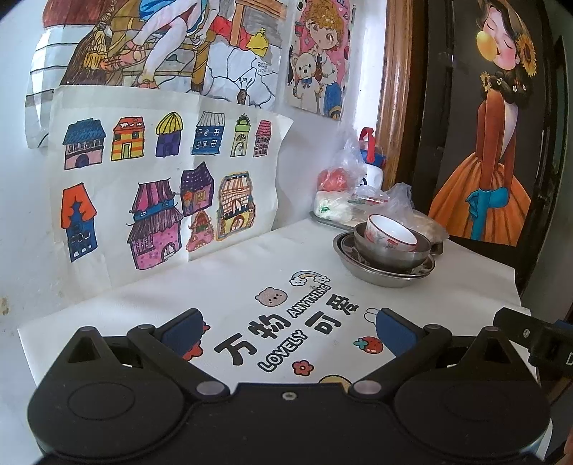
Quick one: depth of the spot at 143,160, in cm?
25.8 centimetres.
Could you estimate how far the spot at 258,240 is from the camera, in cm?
45.8 centimetres.
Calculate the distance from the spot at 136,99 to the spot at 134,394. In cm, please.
28.7 centimetres.
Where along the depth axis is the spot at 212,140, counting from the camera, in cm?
33.4 centimetres.
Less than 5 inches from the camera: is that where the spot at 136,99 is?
Nope.
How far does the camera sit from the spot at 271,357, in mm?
228 millimetres.
